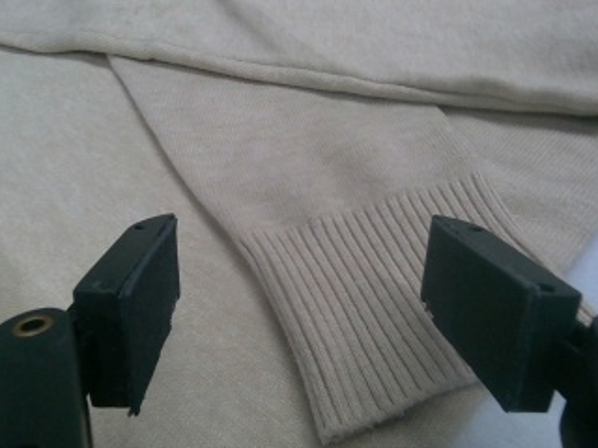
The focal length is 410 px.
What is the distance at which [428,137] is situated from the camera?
172 millimetres

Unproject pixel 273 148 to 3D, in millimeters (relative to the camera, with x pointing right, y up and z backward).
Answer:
(-11, 32, -172)

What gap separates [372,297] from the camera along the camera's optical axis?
11.6 centimetres

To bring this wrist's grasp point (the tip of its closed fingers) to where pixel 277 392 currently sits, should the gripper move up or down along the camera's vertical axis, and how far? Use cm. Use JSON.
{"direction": "down", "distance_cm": 4.3}

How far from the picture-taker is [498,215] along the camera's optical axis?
0.145 m

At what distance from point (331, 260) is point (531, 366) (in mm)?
74

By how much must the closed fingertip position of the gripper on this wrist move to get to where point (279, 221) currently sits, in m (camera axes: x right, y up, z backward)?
(-0.007, 0.007, -0.037)

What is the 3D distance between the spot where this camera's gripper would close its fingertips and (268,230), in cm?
3.6

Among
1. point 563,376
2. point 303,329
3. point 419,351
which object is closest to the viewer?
point 563,376

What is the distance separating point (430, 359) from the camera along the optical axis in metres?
0.099

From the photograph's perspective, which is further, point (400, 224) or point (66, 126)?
point (66, 126)

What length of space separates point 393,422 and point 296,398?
3.2 cm

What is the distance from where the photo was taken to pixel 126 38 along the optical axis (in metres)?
0.209

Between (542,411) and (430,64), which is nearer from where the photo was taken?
(542,411)

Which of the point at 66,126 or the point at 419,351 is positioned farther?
the point at 66,126

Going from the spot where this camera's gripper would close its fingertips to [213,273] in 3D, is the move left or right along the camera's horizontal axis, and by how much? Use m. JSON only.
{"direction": "left", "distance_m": 0.029}

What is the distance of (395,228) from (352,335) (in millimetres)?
37

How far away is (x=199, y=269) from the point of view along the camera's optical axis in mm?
142

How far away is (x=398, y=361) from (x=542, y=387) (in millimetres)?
31

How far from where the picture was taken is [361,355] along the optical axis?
0.397ft

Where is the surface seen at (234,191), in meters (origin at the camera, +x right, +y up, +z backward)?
(-0.025, 0.013, -0.158)

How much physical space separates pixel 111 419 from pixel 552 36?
0.779 ft

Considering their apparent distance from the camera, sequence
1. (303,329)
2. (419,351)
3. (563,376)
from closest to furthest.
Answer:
(563,376), (419,351), (303,329)

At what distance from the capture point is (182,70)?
199mm

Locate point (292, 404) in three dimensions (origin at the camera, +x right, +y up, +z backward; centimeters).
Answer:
(-0.2, -5.2, -11.8)

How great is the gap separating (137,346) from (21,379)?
0.068ft

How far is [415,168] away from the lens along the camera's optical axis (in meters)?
0.162
